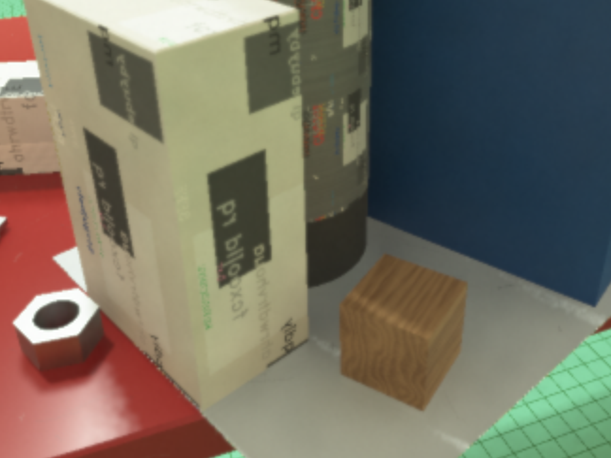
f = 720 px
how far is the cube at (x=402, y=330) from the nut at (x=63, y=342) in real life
15 cm

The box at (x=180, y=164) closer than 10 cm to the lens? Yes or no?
no

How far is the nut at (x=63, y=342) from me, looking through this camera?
32 cm

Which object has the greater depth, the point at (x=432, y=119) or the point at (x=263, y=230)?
the point at (x=432, y=119)

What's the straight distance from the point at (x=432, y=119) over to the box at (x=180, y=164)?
16 cm

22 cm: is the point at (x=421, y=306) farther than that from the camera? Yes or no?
yes

